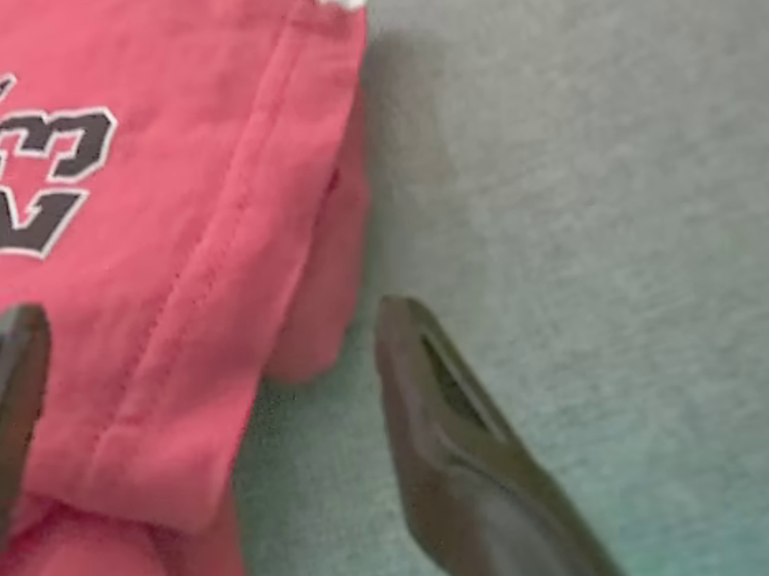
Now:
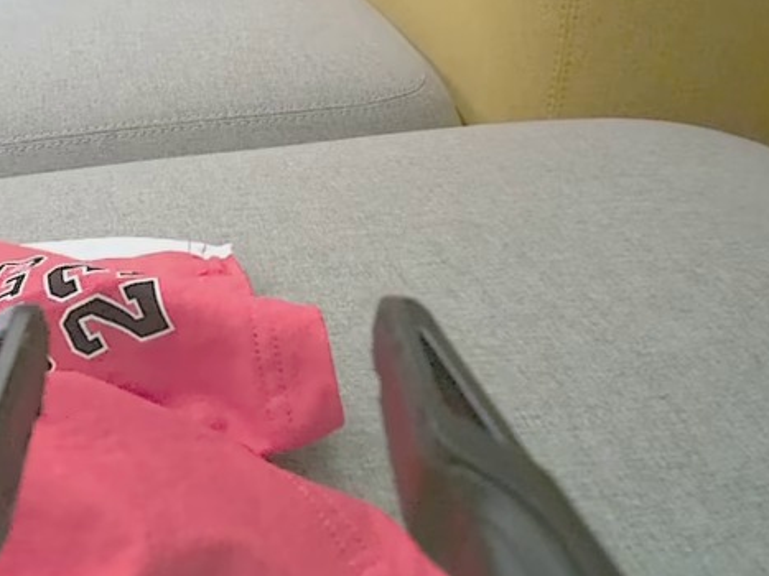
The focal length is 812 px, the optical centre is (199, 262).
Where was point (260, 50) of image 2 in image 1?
out of view
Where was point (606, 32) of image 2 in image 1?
out of view
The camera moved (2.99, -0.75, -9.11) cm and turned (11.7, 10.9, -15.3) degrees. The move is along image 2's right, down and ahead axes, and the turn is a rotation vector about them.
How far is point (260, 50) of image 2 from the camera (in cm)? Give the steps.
Same point in image 1: out of view, so can't triangulate
Depth ≈ 62.0 cm
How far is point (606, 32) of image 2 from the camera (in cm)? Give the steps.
Same point in image 1: out of view, so can't triangulate
Depth ≈ 52.2 cm
